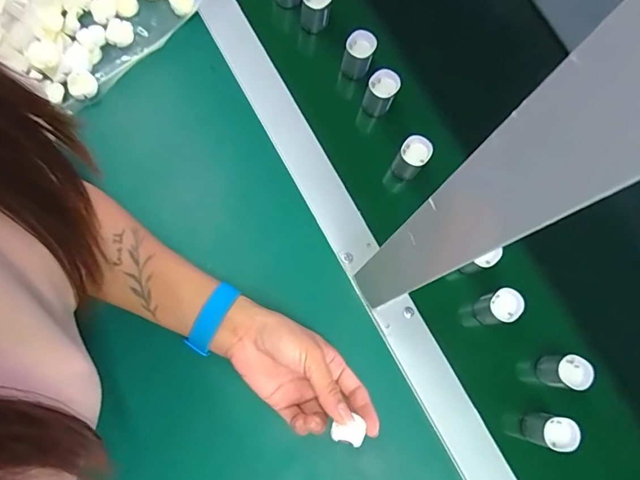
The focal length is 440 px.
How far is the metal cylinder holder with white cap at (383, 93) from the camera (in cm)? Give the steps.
Edge pixels: (392, 70), (368, 115)
True size: about 5.2 cm
Apparent size = sqrt((392 - 368)^2 + (115 - 70)^2) = 51 px
Depth = focal length * true size / apparent size = 440 * 5.2 / 51 = 44.9 cm
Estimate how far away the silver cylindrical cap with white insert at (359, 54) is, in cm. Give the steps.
Edge pixels: (366, 30), (348, 79)
True size: about 5.6 cm
Apparent size = sqrt((366 - 348)^2 + (79 - 30)^2) = 52 px
Depth = focal length * true size / apparent size = 440 * 5.6 / 52 = 47.4 cm
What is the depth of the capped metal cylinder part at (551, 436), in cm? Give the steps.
Edge pixels: (519, 428), (581, 439)
True size: about 5.6 cm
Apparent size = sqrt((581 - 519)^2 + (439 - 428)^2) = 63 px
Depth = focal length * true size / apparent size = 440 * 5.6 / 63 = 39.1 cm
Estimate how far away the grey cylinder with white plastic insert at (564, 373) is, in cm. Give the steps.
Edge pixels: (534, 366), (595, 377)
True size: about 5.6 cm
Apparent size = sqrt((595 - 534)^2 + (377 - 366)^2) = 62 px
Depth = focal length * true size / apparent size = 440 * 5.6 / 62 = 39.7 cm
